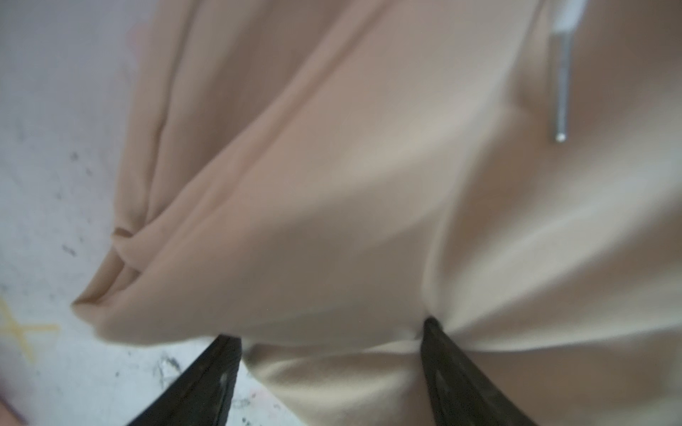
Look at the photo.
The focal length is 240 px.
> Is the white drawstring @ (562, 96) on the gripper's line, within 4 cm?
No.
